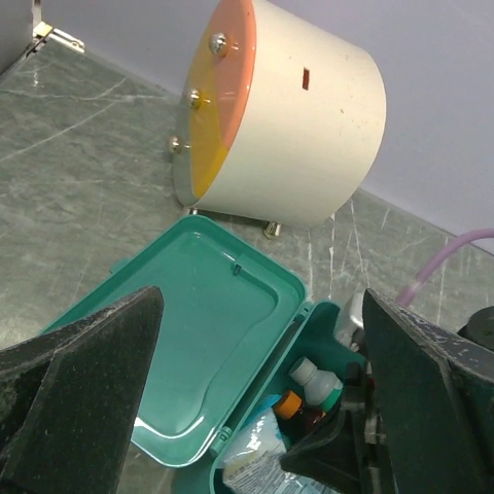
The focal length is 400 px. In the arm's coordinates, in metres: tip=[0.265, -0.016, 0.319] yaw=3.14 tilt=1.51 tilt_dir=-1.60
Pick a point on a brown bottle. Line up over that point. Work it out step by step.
Brown bottle: pixel (296, 417)
Spot straight below the gripper: (123, 443)
Error right in the picture ≈ 0.167 m
Error up in the picture ≈ 0.037 m
Picture right, in the arm's axes = (cos(yaw), sin(yaw)) = (cos(3.14), sin(3.14)) = (-1.000, 0.002)
Picture up, in the arm's axes = (-sin(yaw), cos(yaw)) = (-0.002, -1.000)
Move = error right · picture right + error up · picture up = 0.167 · (-1.000, 0.002) + 0.037 · (-0.002, -1.000) = (-0.167, -0.037) m
Goal = tip + move = (0.265, -0.016) + (-0.167, -0.037) = (0.098, -0.053) m
Distance to move = √((-0.167)² + (-0.037)²) = 0.171 m
Lined up before the move (within 0.02 m)? 0.171 ≥ 0.02, so no
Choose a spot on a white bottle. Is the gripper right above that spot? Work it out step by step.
White bottle: pixel (322, 386)
Spot straight below the gripper: (123, 443)
Error right in the picture ≈ 0.195 m
Error up in the picture ≈ 0.072 m
Picture right, in the arm's axes = (cos(yaw), sin(yaw)) = (cos(3.14), sin(3.14)) = (-1.000, 0.002)
Picture up, in the arm's axes = (-sin(yaw), cos(yaw)) = (-0.002, -1.000)
Move = error right · picture right + error up · picture up = 0.195 · (-1.000, 0.002) + 0.072 · (-0.002, -1.000) = (-0.195, -0.072) m
Goal = tip + move = (0.265, -0.016) + (-0.195, -0.072) = (0.070, -0.088) m
Distance to move = √((-0.195)² + (-0.072)²) = 0.208 m
Lined up (within 0.02 m)? 0.208 ≥ 0.02, so no
